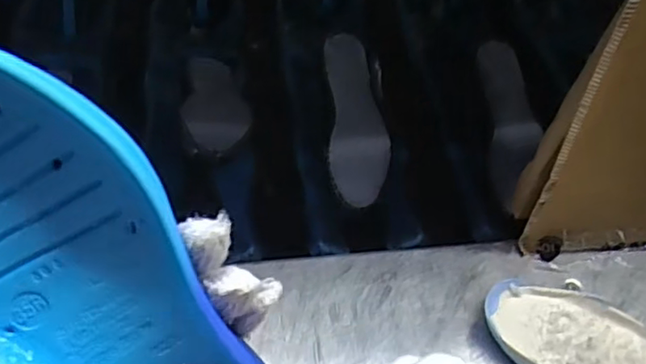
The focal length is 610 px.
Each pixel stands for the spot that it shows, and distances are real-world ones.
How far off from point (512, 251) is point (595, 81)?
228 mm

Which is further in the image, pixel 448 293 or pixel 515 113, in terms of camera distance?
pixel 515 113

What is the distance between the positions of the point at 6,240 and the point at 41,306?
28 millimetres

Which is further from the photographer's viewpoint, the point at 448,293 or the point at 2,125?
the point at 448,293

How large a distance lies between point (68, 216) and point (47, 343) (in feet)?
0.162

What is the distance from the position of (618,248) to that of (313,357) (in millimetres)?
347

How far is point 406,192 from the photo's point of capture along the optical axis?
2.409 feet

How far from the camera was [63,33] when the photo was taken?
0.897m

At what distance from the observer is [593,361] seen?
54.4 cm

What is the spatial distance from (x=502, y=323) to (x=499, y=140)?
274 millimetres

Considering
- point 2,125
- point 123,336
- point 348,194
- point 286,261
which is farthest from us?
point 348,194

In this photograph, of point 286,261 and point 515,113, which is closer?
point 286,261

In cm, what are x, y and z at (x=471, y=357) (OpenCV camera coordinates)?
(13.9, 16.3, 56.8)

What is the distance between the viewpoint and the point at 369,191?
2.419 ft

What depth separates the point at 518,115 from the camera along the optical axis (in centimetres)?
77.7

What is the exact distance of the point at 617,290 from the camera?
0.623 m

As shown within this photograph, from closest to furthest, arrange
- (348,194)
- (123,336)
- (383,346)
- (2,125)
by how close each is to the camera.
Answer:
1. (2,125)
2. (123,336)
3. (383,346)
4. (348,194)

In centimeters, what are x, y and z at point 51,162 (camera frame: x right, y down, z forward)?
(-9.6, -0.7, 21.5)

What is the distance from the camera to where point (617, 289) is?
0.624 m

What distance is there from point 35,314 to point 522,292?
0.475 meters

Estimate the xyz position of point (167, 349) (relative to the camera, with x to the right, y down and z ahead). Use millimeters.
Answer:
(-62, 66, 242)

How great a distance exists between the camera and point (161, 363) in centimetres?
24.4

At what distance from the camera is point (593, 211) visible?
2.032ft
